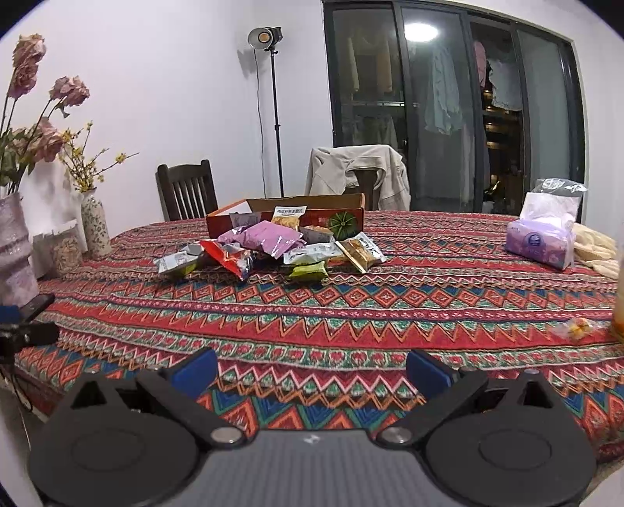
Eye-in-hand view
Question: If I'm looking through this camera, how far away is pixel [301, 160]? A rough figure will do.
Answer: about 198 cm

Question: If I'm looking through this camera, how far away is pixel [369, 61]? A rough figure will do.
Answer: about 179 cm

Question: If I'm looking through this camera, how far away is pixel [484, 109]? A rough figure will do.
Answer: about 225 cm

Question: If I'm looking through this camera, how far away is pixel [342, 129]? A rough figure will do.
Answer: about 199 cm

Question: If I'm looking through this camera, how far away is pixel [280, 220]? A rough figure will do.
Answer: about 51 cm

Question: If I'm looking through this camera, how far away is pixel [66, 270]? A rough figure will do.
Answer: about 54 cm

